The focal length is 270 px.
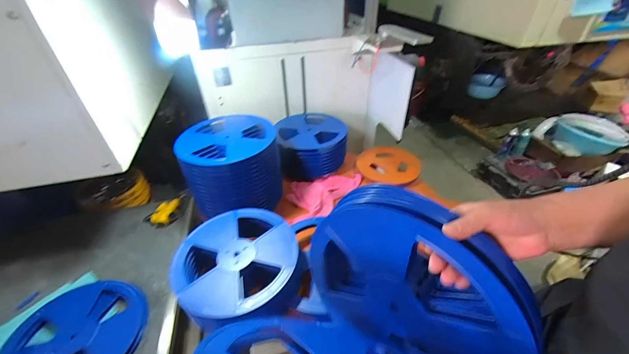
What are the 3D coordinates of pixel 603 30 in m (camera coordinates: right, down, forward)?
(1.958, -0.990, 1.833)

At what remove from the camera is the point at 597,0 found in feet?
5.292

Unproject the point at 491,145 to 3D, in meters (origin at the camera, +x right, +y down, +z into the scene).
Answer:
(1.601, -0.284, 2.446)

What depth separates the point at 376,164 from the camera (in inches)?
48.91

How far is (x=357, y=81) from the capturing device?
4.618ft

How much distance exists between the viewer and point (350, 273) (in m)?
0.520

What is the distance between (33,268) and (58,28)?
0.825m

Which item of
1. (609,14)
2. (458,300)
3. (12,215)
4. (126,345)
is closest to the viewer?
(458,300)

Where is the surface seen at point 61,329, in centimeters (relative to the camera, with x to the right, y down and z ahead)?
(-71.4, 42.8, 76.3)

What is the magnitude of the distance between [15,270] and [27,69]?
0.798 meters

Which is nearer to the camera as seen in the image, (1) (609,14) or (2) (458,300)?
(2) (458,300)

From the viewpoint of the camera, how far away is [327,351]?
353mm

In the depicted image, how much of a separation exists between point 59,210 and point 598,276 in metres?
1.563

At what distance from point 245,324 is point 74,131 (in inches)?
25.83

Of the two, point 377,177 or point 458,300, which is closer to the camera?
point 458,300

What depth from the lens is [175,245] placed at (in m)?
0.988

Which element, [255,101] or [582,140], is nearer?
[255,101]

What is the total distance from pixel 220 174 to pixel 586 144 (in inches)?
91.73

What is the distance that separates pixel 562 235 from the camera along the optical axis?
29.3 centimetres

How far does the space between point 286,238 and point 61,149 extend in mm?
611

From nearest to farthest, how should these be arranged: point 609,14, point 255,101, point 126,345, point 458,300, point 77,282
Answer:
point 458,300 → point 126,345 → point 77,282 → point 255,101 → point 609,14

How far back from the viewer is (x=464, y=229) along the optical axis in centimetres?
29.4

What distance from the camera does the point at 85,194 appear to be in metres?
1.299
